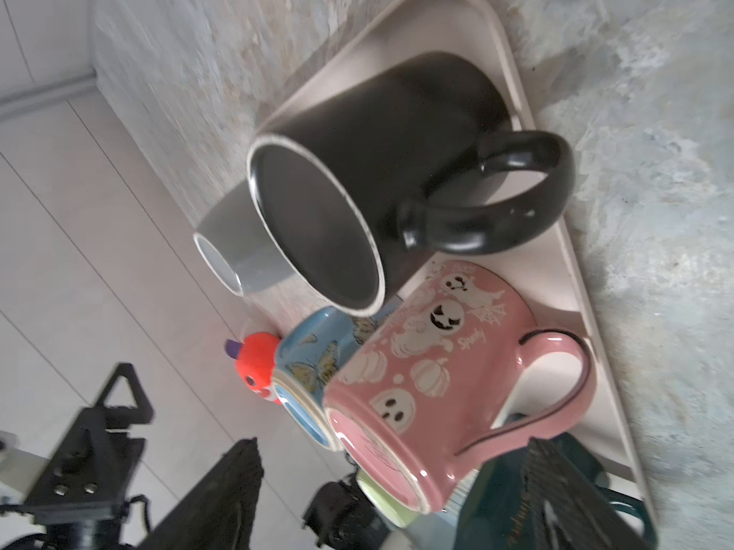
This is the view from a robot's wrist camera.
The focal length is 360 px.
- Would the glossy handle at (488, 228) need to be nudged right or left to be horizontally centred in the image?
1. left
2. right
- 1. left
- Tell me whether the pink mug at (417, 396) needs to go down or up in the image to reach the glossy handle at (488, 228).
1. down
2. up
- 2. up
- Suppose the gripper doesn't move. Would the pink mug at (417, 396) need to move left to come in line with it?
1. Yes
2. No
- 1. Yes
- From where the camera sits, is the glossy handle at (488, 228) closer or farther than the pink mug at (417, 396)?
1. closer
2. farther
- 1. closer
